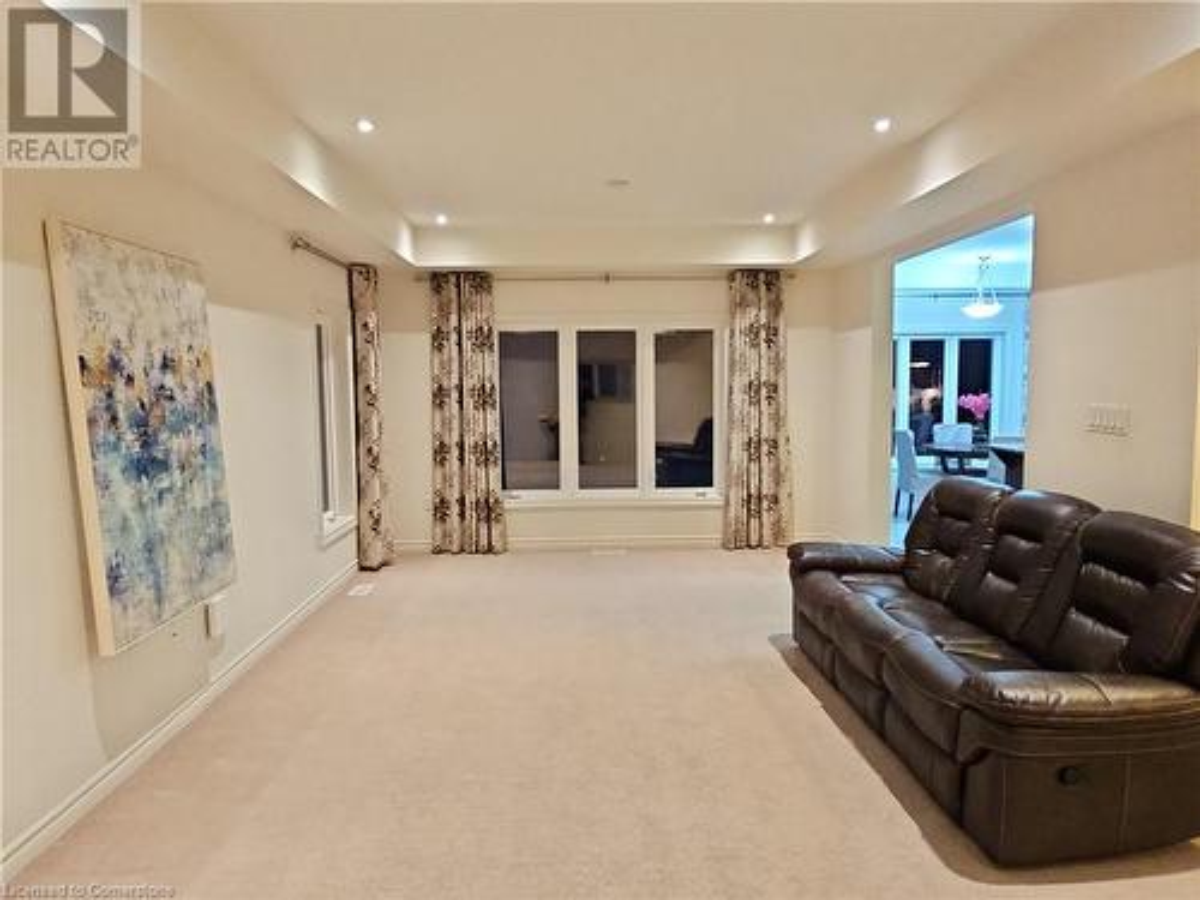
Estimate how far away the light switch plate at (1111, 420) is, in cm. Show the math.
Edge pixels: (1086, 420), (1131, 420)
True span ≈ 18.6 cm
Span in the image = 1131 − 1086 = 45 px
Focal length ≈ 760 px
Depth = focal length × true span ÷ span in the image = 760 × 18.6 ÷ 45 = 314.1 cm
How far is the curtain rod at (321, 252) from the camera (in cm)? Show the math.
Edge pixels: (288, 239), (349, 266)
True span ≈ 41.3 cm
Span in the image = √((349 − 288)² + (266 − 239)²) = 67 px
Depth = focal length × true span ÷ span in the image = 760 × 41.3 ÷ 67 = 468.5 cm
